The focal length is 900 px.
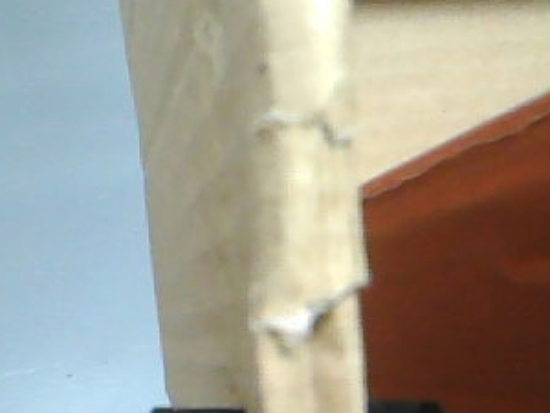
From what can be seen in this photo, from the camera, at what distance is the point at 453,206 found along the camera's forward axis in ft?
0.612

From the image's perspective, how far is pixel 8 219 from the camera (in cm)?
151.9

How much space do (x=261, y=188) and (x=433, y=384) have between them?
12.5cm

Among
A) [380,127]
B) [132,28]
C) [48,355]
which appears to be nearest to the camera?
[132,28]

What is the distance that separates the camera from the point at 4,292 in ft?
4.730

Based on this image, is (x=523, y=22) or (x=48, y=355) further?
(x=48, y=355)

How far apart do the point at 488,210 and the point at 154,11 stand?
74 millimetres

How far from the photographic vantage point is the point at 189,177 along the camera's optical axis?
0.143 metres

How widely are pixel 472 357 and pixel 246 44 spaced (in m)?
0.115

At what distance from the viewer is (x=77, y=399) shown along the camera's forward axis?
1.372m

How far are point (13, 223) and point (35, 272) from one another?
4.05 inches

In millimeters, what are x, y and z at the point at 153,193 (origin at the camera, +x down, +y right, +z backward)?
(-3, -27, -200)

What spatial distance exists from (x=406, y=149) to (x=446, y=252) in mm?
103

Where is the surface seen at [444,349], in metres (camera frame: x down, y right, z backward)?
(0.032, 0.038, -0.201)

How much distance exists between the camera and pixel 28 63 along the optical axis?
172.1 centimetres

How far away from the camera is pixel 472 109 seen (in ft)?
0.971

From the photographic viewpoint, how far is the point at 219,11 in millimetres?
111

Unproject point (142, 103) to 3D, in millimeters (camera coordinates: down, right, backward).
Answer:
(-23, -30, -205)

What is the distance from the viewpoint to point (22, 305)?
4.714ft

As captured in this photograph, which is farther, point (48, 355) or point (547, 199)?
point (48, 355)

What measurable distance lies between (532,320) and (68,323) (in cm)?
132.9

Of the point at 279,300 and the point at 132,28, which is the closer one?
the point at 279,300

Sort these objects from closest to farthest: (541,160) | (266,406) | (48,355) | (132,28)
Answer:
(266,406) → (541,160) → (132,28) → (48,355)
